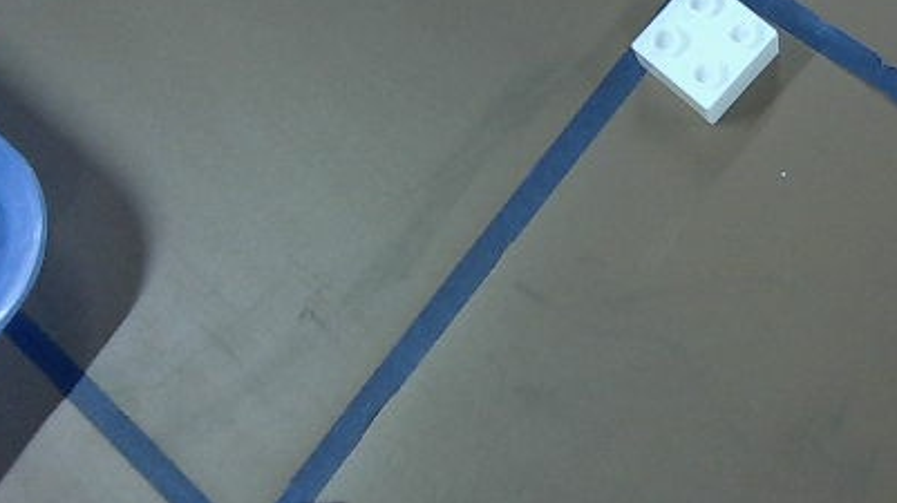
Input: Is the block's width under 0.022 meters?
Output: No
